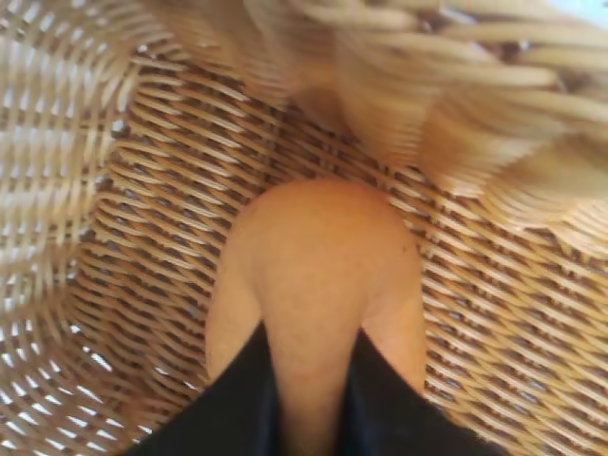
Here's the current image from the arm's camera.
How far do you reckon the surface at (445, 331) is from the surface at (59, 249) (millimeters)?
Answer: 144mm.
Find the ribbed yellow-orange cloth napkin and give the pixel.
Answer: I don't see the ribbed yellow-orange cloth napkin anywhere in the frame.
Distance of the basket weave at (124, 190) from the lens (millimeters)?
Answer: 179mm.
